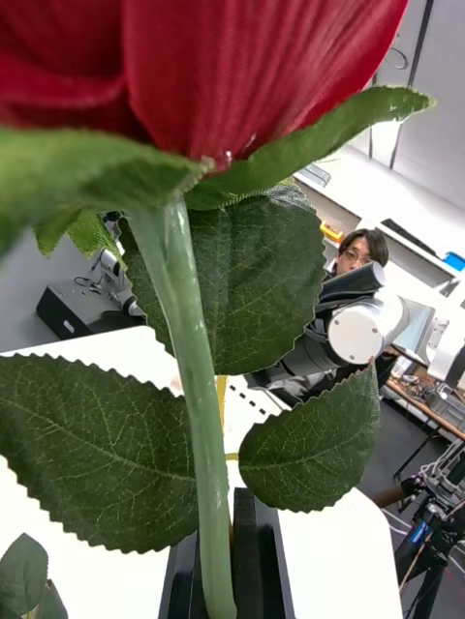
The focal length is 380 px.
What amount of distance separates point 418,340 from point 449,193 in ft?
18.36

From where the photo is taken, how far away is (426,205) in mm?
5307

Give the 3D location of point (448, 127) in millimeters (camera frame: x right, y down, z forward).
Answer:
(2157, -1816, 3725)

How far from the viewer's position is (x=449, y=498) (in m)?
1.00

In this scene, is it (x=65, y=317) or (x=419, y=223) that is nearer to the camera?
(x=65, y=317)

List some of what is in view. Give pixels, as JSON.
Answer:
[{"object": "green stem", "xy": [200, 406]}]

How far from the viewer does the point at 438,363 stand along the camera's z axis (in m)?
0.42

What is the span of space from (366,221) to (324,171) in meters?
1.02

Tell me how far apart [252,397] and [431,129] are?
14.124ft

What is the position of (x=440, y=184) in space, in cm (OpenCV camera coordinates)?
(277.5, -166.5, 498.1)

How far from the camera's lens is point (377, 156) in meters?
5.39

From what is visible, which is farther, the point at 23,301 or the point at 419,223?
the point at 419,223

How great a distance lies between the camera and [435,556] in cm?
91.3

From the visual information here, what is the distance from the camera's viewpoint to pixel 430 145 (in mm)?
4253

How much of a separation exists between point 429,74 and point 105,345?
12.320 feet

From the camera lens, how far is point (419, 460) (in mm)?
3830

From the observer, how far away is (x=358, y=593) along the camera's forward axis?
577mm
